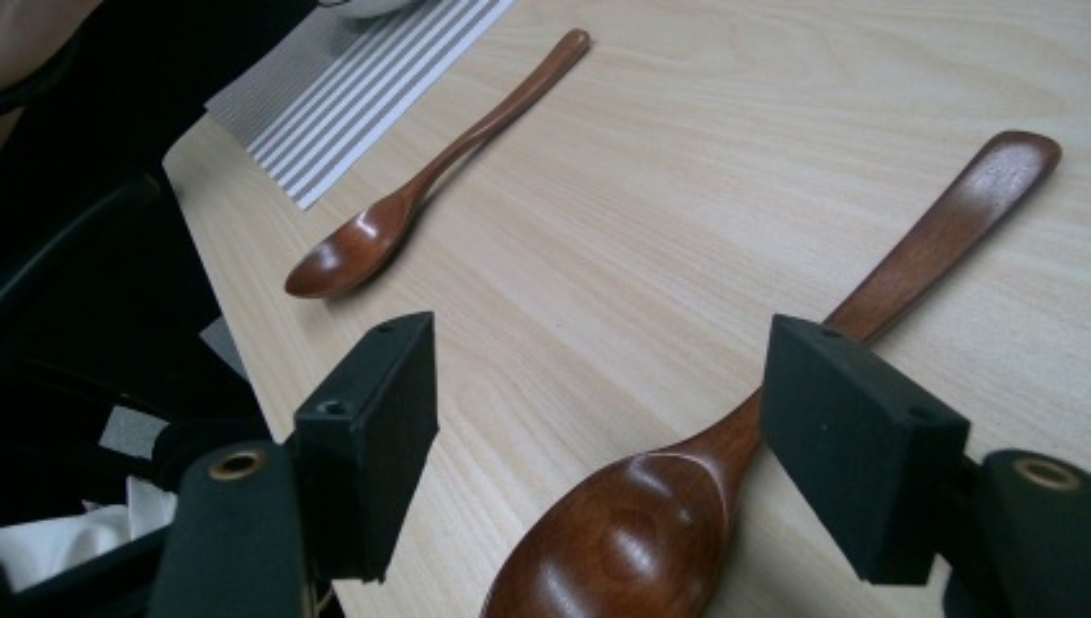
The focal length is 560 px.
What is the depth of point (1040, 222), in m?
0.134
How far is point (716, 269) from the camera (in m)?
0.171
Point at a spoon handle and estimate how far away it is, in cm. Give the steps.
Location: (575, 45)
Edges: (416, 194), (587, 34)
Size in the image = √((587 − 416)² + (194 − 34)²) = 234 px
Actual size ≈ 11.1 cm
Depth = focal length × actual size / size in the image = 560 × 11.1 / 234 = 26.6 cm
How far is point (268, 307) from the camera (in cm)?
28.0
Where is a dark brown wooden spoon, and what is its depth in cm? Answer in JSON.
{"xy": [618, 554], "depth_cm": 13.2}
